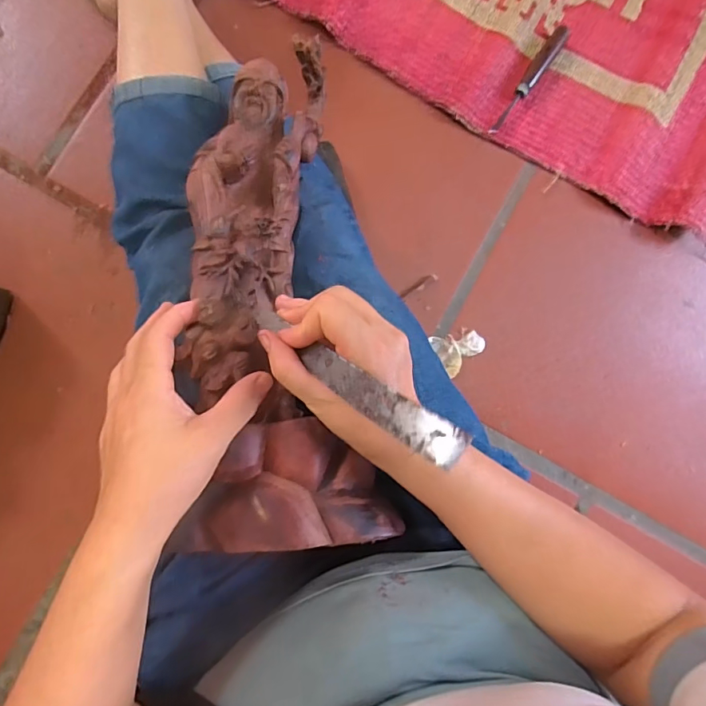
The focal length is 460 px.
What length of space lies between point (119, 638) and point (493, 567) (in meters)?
0.223

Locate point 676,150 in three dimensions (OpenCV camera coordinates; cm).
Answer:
(43.6, -27.2, 61.9)

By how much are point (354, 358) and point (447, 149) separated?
441mm

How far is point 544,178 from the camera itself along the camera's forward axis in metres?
0.611

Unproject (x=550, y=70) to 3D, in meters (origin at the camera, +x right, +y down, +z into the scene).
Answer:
(0.262, -0.375, 0.611)

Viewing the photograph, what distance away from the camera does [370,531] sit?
0.992 feet

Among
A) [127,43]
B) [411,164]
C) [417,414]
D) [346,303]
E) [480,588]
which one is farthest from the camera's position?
[411,164]

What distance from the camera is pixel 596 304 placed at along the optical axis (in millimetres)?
603

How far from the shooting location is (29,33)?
0.546m

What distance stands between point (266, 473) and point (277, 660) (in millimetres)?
111

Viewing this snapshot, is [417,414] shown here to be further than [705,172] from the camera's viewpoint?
No

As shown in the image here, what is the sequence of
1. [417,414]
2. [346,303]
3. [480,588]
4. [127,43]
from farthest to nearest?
[127,43] > [480,588] > [346,303] > [417,414]

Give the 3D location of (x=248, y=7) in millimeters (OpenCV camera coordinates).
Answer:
(-130, -429, 572)

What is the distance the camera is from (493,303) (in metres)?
0.592

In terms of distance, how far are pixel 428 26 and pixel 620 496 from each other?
666 millimetres

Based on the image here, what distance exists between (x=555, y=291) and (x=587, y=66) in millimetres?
315

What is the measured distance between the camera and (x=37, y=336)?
522mm

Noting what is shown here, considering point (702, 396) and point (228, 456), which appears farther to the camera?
point (702, 396)

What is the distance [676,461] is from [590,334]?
0.203 m

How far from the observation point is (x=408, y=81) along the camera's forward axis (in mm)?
588

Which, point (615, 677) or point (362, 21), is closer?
point (615, 677)

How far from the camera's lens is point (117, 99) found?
42.6 cm

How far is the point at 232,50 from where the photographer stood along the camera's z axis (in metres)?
0.574
